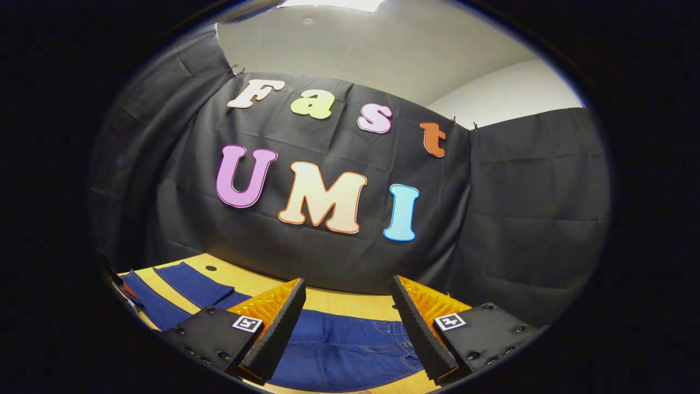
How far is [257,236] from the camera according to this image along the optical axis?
1.961 feet

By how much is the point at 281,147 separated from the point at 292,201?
10.45 inches

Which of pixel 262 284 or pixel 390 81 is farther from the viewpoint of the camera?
pixel 390 81

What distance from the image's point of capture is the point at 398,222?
0.75 meters

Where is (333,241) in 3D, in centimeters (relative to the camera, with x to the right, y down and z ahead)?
(-6.7, 17.9, 66.7)

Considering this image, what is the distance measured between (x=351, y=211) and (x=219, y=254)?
0.66 meters

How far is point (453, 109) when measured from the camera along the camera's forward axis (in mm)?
1267

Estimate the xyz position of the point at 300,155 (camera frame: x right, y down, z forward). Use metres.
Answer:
(-0.208, -0.214, 0.680)

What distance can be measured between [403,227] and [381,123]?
59.9 cm

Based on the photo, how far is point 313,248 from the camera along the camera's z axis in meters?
0.64

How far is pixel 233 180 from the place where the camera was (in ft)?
1.96

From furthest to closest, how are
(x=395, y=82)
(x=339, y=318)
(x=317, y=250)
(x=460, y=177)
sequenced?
(x=395, y=82), (x=460, y=177), (x=317, y=250), (x=339, y=318)

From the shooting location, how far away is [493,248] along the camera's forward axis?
0.66m

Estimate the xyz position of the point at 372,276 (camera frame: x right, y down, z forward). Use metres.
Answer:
(0.097, 0.375, 0.705)

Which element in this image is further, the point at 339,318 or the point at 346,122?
the point at 346,122

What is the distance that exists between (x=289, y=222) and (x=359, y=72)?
2.00 meters

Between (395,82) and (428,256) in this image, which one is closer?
(428,256)

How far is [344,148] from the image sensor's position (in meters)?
0.73

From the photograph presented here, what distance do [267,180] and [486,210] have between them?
1120 mm

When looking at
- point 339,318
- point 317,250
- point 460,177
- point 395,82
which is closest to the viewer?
point 339,318

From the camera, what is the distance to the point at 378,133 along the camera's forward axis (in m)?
0.79

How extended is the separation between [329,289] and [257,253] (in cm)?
35.3

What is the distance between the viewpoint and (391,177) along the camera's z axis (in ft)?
2.55
